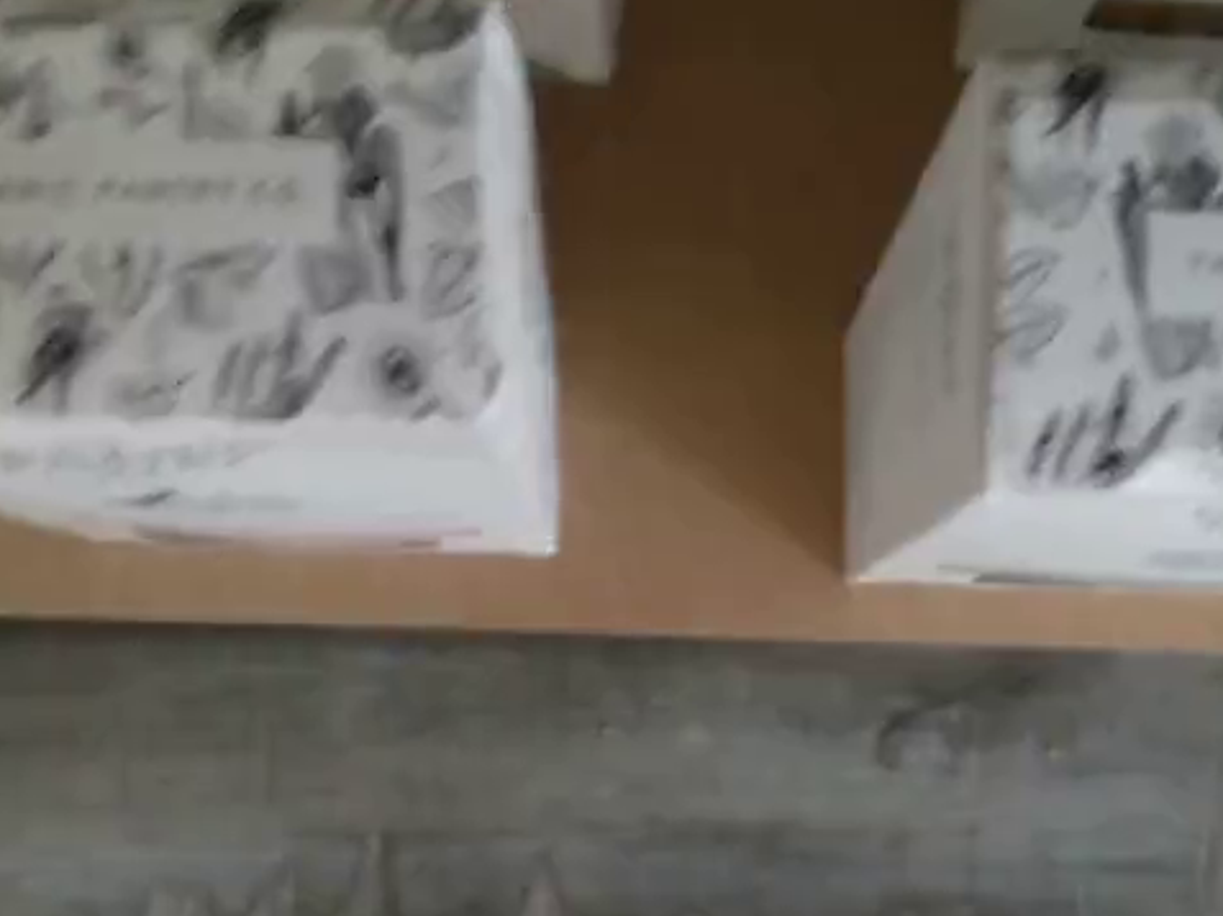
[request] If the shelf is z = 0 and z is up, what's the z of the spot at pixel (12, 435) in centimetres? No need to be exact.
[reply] 18 centimeters
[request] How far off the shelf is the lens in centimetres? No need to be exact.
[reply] 40 centimeters
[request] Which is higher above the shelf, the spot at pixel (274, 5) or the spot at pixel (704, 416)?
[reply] the spot at pixel (274, 5)
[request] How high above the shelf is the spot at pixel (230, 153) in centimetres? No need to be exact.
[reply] 19 centimeters
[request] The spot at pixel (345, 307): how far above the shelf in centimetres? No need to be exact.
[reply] 19 centimeters
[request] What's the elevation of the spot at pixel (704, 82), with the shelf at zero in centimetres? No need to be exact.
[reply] 0 centimeters
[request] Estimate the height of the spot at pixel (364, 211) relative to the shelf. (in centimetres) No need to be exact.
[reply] 19 centimeters
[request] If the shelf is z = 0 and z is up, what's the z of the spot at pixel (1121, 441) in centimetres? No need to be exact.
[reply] 19 centimeters
